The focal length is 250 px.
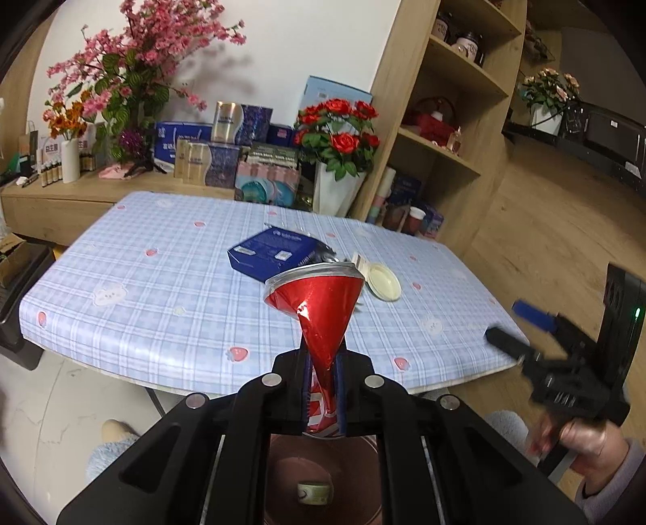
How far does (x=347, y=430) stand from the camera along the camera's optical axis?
0.204 feet

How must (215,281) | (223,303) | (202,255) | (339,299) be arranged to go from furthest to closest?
1. (202,255)
2. (215,281)
3. (223,303)
4. (339,299)

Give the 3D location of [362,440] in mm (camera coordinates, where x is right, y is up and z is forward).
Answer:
(80, -335, 396)

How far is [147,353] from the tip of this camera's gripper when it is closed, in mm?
274

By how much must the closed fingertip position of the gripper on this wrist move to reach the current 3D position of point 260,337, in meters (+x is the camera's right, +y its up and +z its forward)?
(-0.089, -0.065, 0.215)

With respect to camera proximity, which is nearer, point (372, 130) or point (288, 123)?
point (372, 130)

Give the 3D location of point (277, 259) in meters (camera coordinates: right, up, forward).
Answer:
(-0.077, 0.017, 0.427)

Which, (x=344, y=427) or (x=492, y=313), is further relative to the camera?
(x=492, y=313)

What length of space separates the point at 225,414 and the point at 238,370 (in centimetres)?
25.6

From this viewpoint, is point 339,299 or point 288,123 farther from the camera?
point 288,123

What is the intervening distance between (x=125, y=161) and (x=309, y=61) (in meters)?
0.896

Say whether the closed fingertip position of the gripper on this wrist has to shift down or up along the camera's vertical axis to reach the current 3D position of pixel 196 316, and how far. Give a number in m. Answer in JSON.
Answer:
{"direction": "down", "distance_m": 0.037}

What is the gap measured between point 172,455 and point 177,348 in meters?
0.291

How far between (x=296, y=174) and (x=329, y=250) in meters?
0.326

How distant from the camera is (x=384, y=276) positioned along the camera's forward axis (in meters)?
0.548

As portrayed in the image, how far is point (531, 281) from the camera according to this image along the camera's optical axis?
637 millimetres

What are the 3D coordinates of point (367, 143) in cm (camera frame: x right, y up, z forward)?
(15.2, 41.0, 73.3)

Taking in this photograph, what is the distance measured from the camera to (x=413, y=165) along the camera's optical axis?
3.500 feet

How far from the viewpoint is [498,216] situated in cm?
81.5

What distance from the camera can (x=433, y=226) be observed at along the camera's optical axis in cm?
100.1

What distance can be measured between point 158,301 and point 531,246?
106.7 centimetres

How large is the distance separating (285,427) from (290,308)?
2.03 inches

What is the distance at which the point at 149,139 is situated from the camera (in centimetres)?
75.8

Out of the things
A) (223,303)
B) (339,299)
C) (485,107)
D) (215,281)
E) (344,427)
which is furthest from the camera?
(485,107)

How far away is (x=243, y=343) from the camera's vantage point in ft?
1.066

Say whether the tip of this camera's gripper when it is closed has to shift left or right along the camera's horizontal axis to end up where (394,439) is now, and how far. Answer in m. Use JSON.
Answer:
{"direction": "right", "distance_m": 0.018}

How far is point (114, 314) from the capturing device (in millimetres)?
275
